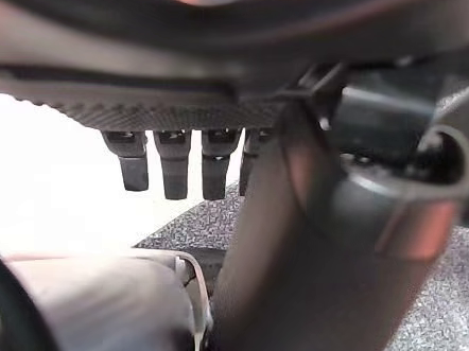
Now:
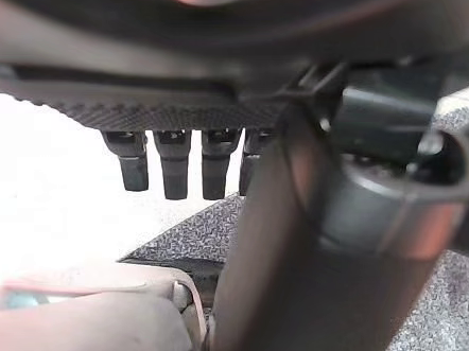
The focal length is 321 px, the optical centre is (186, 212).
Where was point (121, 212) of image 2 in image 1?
[124, 205]
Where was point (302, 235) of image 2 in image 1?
on the gripper
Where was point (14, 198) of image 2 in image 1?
[19, 196]
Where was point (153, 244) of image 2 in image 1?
[157, 235]
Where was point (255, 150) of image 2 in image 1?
on the gripper
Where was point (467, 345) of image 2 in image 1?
out of view
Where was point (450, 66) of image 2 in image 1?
on the gripper
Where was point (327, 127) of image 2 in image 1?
on the gripper
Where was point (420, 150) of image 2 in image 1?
on the gripper
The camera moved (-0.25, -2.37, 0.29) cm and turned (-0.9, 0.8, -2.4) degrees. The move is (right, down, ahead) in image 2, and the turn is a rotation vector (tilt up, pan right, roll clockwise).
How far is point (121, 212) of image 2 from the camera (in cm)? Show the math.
Match in image 1: (124, 205)
Lens distortion: small
Corrected for the turn = (124, 205) rotated by (0.9, -0.8, 2.4) degrees = (120, 197)
Parallax in y = 197 - 212 = -15 px
Pixels from centre = 197 - 212 = -15 px
Depth = (focal length * move down - pixels from centre * move ahead) / parallax = (321 * (-2.37) - (-15) * 0.29) / (-15) = (-760.77 - (-4.35)) / (-15) = -756.42 / (-15) = 50.4 cm
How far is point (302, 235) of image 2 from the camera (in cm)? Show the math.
Match in image 1: it moves with the camera, so can't triangulate
Estimated depth: about 6.0 cm
